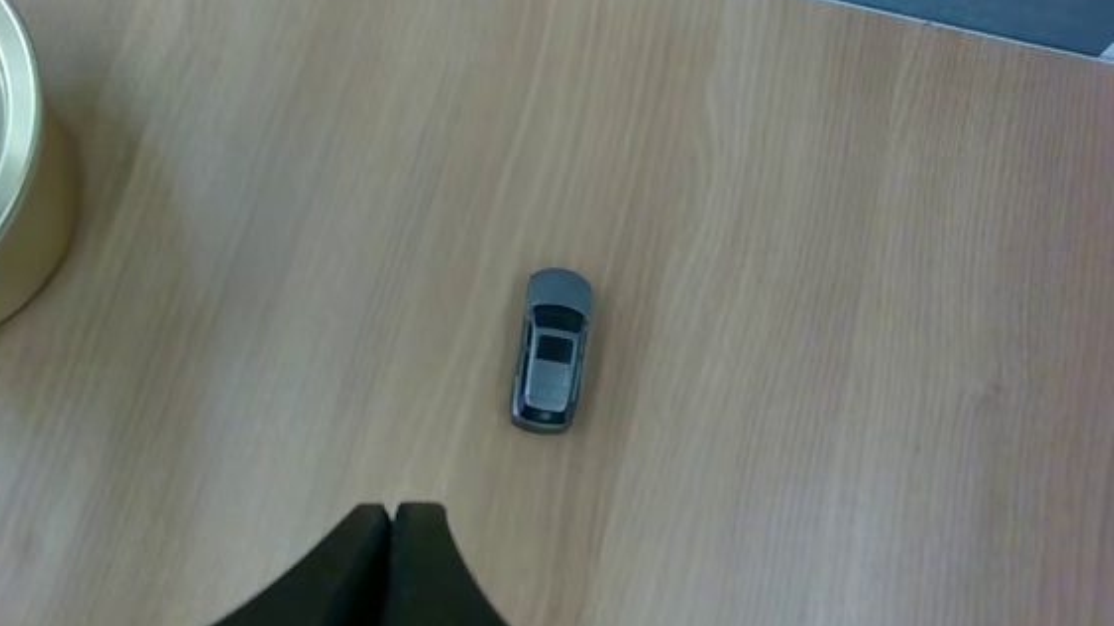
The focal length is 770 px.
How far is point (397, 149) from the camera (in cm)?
34.3
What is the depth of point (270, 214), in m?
0.34
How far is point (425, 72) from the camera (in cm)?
35.1
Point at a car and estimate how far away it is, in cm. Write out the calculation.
Location: (556, 306)
Edges: (541, 430), (564, 269)
Size in pixels = sqrt((564 - 541)**2 + (430 - 269)**2) = 163 px
Real size ~ 6.6 cm
Distance from the camera = focal length * real size / size in pixels = 770 * 6.6 / 163 = 31.2 cm
